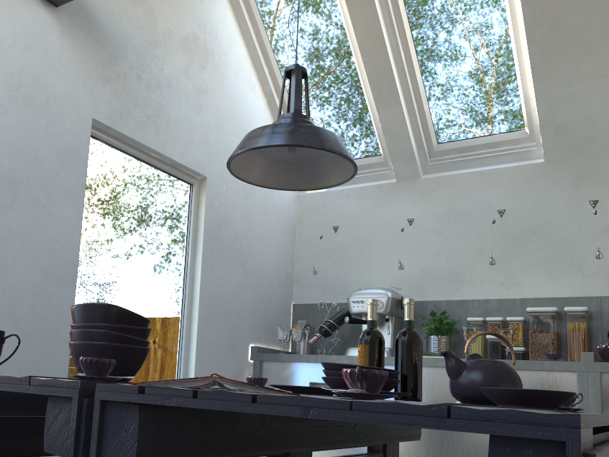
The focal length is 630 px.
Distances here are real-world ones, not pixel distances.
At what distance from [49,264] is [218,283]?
136cm

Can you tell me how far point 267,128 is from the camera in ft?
6.47

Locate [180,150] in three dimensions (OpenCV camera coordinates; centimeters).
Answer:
(-75, -47, 382)

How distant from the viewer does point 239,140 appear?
4.42 metres

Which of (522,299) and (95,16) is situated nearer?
(95,16)

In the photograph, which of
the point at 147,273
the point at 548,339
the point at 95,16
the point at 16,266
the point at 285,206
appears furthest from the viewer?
the point at 285,206

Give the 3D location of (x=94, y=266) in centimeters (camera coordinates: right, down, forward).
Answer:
(-110, 19, 320)

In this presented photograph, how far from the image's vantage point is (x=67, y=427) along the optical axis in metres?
1.09

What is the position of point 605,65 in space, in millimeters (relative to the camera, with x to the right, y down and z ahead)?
(1683, -900, 3845)

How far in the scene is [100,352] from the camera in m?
1.60

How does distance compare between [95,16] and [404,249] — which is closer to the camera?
[95,16]

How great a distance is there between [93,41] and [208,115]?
3.28 ft

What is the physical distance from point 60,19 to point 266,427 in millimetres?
2522

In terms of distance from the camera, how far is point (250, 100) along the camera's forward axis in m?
4.60

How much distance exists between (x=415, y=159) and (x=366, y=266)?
83 centimetres

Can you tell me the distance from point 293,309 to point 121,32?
92.7 inches

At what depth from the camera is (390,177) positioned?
481 cm

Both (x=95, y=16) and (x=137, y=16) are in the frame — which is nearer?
(x=95, y=16)

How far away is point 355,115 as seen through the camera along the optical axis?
474cm

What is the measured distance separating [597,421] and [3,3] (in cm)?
289

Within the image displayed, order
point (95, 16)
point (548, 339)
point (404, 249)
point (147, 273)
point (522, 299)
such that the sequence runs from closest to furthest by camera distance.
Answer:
1. point (95, 16)
2. point (147, 273)
3. point (548, 339)
4. point (522, 299)
5. point (404, 249)

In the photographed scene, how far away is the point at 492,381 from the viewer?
1824 millimetres

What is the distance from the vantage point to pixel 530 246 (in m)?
4.16
